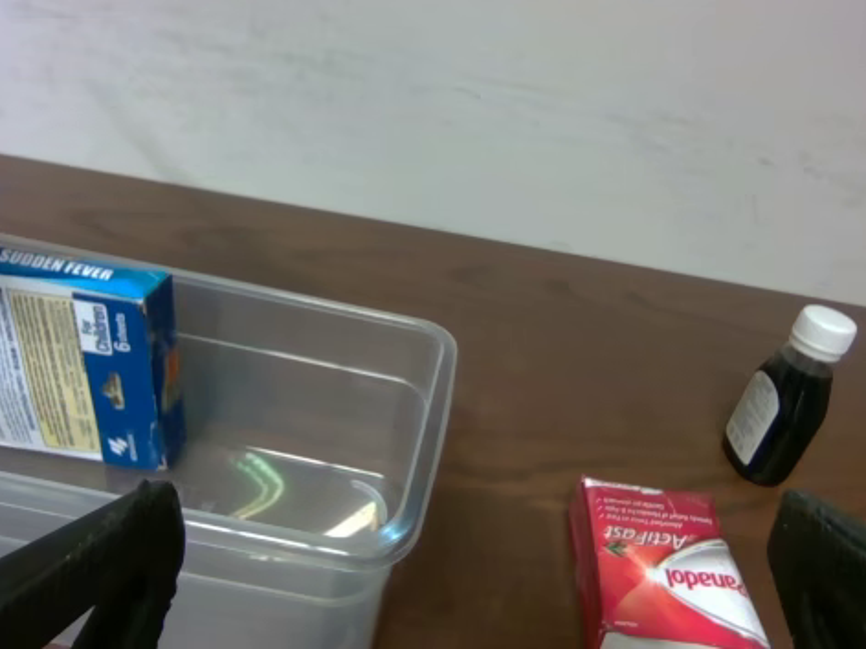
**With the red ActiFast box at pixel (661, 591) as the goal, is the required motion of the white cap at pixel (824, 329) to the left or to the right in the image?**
left

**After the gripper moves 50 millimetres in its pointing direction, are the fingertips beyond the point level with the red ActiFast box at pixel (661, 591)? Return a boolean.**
false

